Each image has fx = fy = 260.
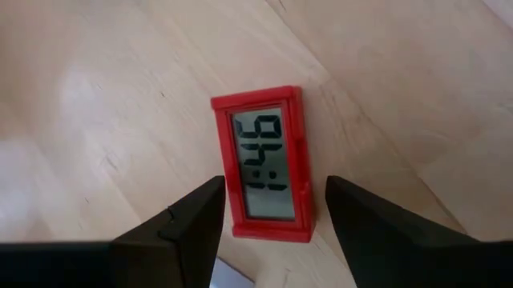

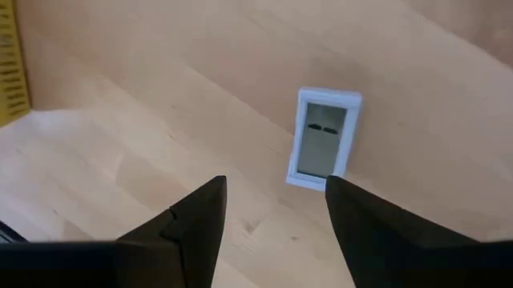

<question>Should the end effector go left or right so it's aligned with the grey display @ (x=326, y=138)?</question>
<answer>right</answer>
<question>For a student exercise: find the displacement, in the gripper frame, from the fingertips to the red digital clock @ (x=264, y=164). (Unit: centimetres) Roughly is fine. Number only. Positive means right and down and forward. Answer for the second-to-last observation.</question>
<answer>-1, -1, +0</answer>
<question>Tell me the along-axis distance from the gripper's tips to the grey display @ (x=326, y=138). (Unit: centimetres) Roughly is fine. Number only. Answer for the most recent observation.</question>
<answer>5</answer>
